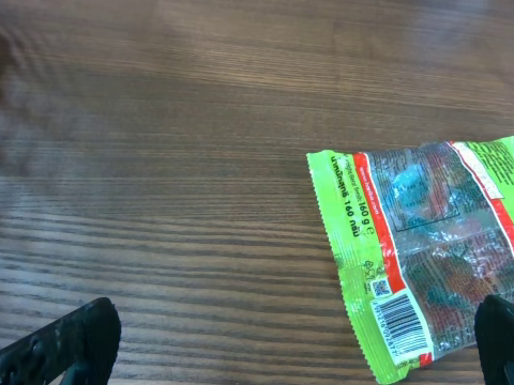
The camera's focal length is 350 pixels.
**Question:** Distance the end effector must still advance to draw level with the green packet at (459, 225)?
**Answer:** 11.0 centimeters in the pointing direction.

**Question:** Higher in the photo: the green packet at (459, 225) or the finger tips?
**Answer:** The green packet at (459, 225) is higher in the photo.

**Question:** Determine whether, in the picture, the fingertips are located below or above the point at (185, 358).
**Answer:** In the picture, the fingertips are above the point at (185, 358).

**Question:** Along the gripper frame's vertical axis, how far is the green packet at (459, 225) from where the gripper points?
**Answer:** You'd move 3.8 centimeters down.

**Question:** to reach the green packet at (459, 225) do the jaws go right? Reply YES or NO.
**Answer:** YES

